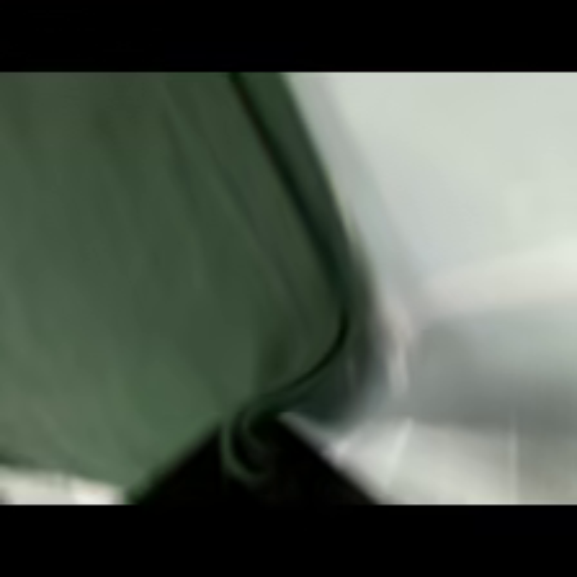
The estimated depth of point (531, 251) from the camera is 108mm.
Point (542, 328) is at a depth of 116mm.
Of the two, point (501, 269) and point (408, 343), the farther is point (408, 343).
Point (457, 287) appears at a camera distance of 121mm.
